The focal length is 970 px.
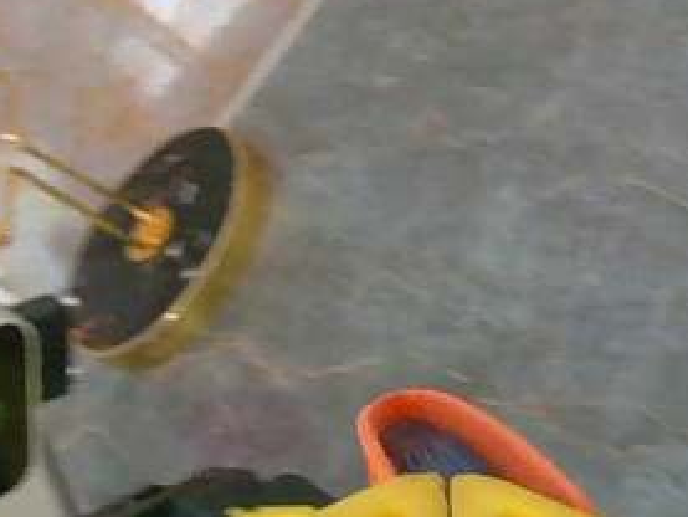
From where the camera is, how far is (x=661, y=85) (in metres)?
0.402

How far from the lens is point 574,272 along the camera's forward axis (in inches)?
15.39

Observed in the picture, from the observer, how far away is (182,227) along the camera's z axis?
57.7cm

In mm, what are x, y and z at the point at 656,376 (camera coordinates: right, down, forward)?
(113, 42, 345)

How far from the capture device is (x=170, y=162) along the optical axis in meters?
0.624

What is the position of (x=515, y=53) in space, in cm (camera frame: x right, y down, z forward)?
(8.7, -10.3, 47.7)

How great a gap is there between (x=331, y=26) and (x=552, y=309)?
292 mm

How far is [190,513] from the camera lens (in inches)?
9.47

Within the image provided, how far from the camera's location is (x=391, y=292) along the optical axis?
0.462 m

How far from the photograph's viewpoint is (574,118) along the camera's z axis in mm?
429

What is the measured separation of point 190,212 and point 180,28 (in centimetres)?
18.4

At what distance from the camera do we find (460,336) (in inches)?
16.47

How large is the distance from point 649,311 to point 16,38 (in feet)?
1.544

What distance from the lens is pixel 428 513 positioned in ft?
0.273

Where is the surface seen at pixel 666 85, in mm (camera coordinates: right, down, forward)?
(139, -74, 400)

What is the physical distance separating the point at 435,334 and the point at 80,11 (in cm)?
37.6

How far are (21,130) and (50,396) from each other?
49.8 cm

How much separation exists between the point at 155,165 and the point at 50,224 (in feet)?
0.328
